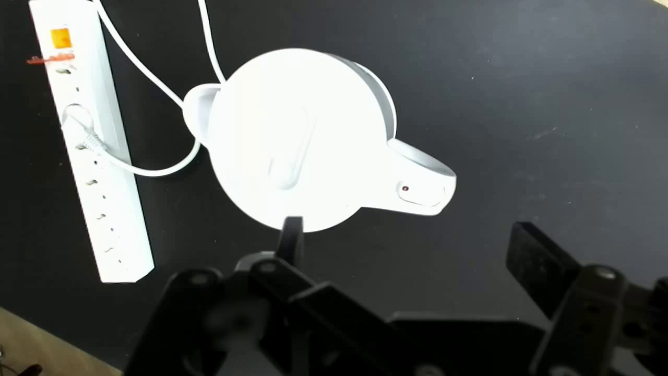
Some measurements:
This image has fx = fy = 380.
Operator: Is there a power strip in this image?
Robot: Yes
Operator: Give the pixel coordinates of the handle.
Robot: (409, 170)
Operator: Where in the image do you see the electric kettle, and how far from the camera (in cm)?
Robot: (292, 136), 24.8cm
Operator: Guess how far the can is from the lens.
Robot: I can't answer that: there isn't a can in the photo.
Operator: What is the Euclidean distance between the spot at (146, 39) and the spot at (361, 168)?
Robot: 33.0cm
